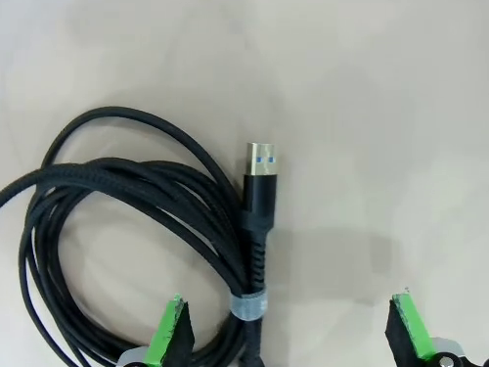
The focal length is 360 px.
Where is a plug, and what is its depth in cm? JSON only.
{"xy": [260, 160], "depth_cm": 13.4}
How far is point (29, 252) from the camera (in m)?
0.147
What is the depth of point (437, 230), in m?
0.152
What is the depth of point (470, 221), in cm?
15.0
